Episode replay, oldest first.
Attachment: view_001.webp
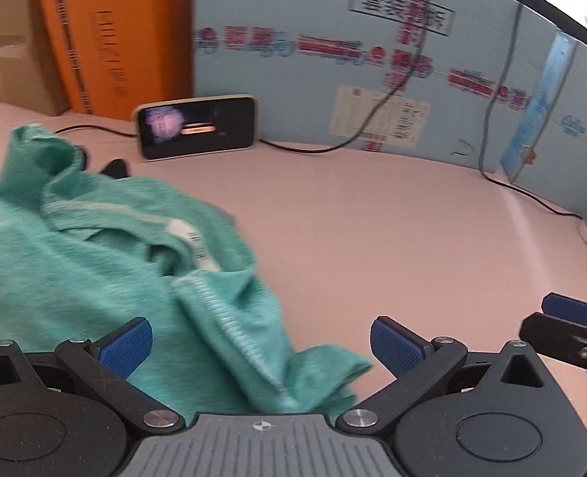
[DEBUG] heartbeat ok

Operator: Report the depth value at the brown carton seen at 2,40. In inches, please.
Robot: It's 13.2 inches away.
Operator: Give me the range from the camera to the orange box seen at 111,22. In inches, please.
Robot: The depth is 12.3 inches.
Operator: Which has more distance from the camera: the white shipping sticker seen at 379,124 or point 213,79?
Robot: The white shipping sticker seen at 379,124 is the more distant one.
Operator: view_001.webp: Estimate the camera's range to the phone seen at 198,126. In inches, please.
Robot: About 14.9 inches from the camera.
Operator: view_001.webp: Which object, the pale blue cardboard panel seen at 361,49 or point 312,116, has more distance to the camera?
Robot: Looks like point 312,116.
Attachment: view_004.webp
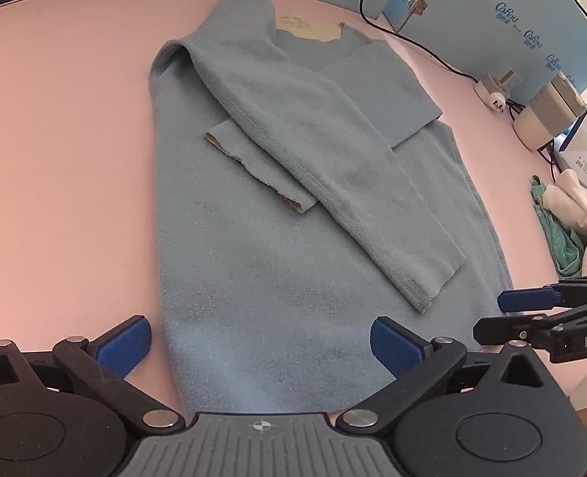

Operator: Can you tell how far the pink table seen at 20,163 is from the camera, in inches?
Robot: Depth: 5.7 inches.
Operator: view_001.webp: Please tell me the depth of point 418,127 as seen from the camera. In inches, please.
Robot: The depth is 17.1 inches.
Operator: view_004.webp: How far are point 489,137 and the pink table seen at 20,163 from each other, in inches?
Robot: Approximately 20.4 inches.
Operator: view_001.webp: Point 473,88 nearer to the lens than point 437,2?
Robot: no
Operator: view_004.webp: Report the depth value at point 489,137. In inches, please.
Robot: Depth: 16.1 inches.
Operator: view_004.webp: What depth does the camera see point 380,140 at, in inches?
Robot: It's roughly 9.9 inches from the lens.
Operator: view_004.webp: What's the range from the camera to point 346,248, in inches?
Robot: Maybe 8.1 inches.
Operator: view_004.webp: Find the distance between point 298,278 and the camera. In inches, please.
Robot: It's about 7.1 inches away.
